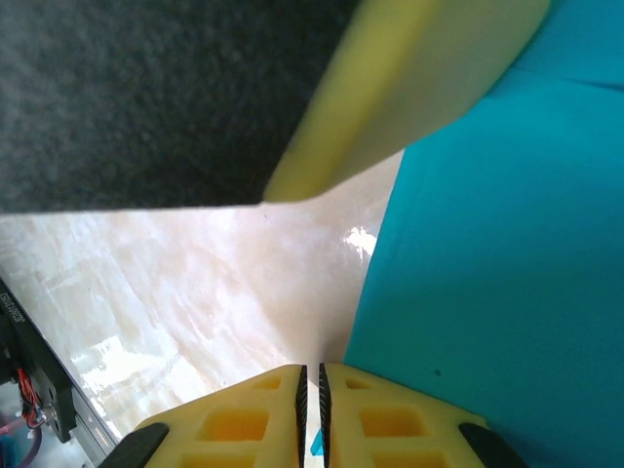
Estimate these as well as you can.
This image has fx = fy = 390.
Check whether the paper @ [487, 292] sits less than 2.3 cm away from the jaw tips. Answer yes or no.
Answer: No.
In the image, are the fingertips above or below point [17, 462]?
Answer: Above.
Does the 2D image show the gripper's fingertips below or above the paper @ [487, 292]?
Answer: Below.
